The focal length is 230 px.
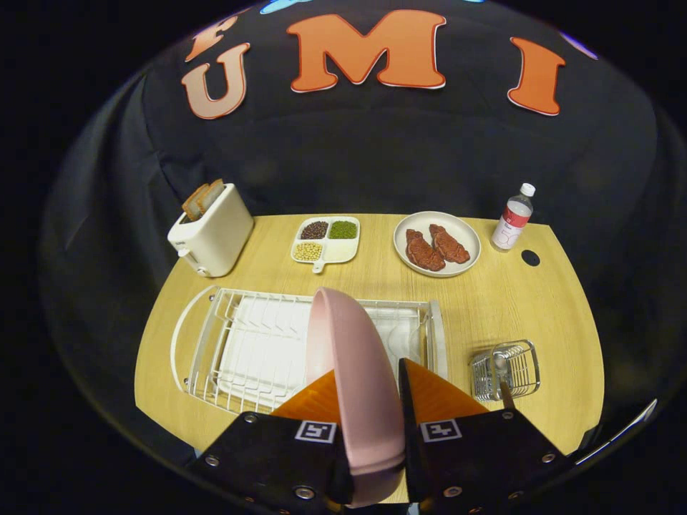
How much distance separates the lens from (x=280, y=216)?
603 mm

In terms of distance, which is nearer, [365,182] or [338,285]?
[338,285]

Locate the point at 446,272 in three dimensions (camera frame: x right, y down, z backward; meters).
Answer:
(0.183, 0.031, -0.387)

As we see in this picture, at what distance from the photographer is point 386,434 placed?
2.43 inches

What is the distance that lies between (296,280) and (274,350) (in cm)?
16.1

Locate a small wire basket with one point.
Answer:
[510,368]

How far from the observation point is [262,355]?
34.7cm

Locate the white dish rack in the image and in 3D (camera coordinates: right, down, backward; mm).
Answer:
(250,343), at (-169, 168, -363)

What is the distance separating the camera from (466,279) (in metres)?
0.40

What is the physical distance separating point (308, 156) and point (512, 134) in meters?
0.48

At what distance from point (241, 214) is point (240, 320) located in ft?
0.93

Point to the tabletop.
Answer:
[542, 307]

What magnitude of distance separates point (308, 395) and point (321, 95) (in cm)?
55.6

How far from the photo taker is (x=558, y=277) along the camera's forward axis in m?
0.35

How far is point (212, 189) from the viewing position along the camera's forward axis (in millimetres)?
440

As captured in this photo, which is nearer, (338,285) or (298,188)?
(338,285)

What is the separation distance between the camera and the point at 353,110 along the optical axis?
0.40 metres

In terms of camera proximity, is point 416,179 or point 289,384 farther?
point 416,179

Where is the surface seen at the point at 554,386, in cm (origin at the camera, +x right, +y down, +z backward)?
(34.8, 25.4, -20.8)

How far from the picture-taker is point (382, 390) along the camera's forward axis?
0.08m

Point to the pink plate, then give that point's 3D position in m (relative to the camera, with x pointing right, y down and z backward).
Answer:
(353, 372), at (0.002, 0.054, -0.086)
